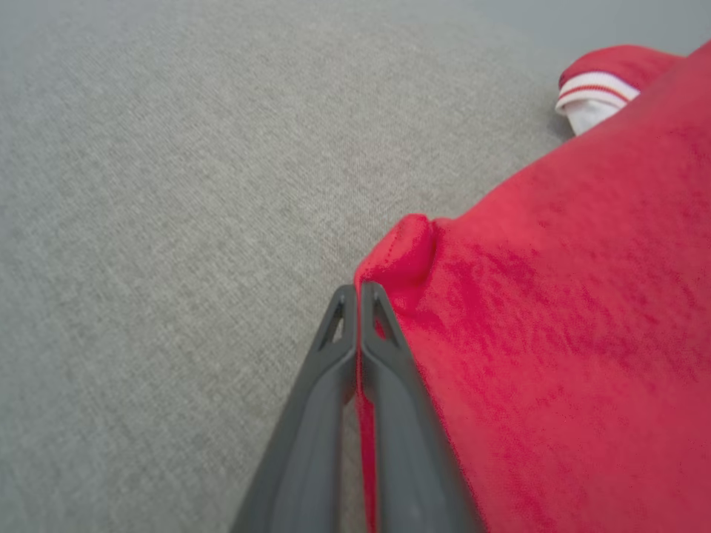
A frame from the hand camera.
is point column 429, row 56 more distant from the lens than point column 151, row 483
Yes.
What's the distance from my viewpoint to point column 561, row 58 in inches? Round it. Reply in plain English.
Its depth is about 9in.
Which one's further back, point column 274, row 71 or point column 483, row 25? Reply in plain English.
Probably point column 483, row 25.
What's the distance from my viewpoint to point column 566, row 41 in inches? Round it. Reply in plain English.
Roughly 10in.
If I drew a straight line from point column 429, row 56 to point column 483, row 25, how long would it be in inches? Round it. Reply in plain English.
It's about 3in.
